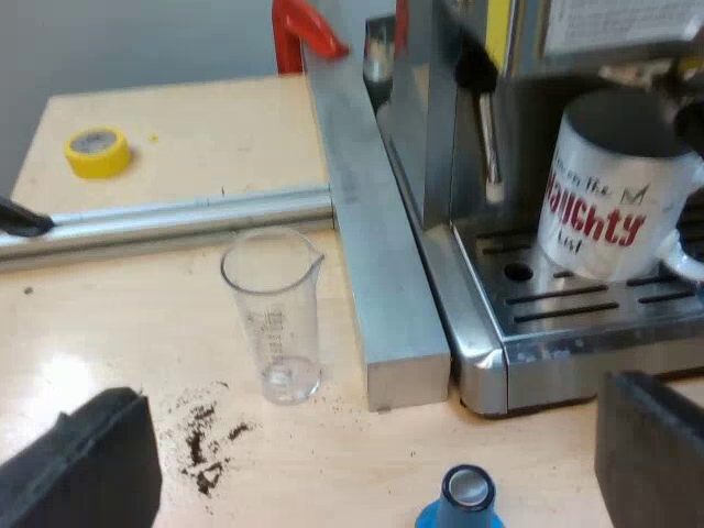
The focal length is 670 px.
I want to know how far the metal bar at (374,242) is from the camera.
approximately 47.4 centimetres
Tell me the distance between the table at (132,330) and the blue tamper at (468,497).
approximately 29.0 centimetres
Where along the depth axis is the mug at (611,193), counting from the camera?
approximately 37.7 centimetres
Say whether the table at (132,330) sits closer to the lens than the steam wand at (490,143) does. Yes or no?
no
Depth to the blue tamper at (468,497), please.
approximately 31.6 centimetres
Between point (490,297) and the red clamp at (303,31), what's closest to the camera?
point (490,297)
